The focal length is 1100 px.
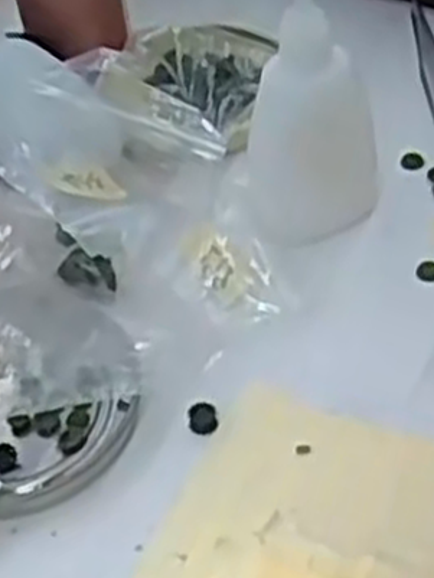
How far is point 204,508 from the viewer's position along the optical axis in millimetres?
310

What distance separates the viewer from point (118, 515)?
1.028ft

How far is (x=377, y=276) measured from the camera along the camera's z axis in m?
0.369

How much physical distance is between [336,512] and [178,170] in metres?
0.152

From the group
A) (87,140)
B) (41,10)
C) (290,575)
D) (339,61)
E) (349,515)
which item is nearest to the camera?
(290,575)

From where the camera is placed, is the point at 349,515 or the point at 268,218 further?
the point at 268,218

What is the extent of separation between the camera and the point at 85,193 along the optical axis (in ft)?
1.203

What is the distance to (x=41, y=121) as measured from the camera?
398mm

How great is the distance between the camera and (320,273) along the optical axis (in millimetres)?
367

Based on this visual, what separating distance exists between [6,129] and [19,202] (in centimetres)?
7.9

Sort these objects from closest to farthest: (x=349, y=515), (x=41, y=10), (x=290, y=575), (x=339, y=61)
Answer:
(x=290, y=575) → (x=349, y=515) → (x=339, y=61) → (x=41, y=10)

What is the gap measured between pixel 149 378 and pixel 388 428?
0.074 metres

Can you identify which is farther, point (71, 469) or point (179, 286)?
point (179, 286)

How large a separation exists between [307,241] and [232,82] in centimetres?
8.6

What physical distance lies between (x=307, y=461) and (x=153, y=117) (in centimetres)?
13.3

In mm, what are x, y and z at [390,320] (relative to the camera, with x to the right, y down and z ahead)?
(55, 10, 352)

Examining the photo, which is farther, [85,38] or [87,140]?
[85,38]

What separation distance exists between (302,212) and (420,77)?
0.095m

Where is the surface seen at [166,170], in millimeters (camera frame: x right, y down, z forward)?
(-18, -43, 401)

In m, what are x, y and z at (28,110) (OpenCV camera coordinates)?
(-0.069, -0.065, 0.401)

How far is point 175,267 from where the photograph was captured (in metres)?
0.376

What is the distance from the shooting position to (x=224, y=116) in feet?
1.359

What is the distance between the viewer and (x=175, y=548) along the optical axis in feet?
0.996
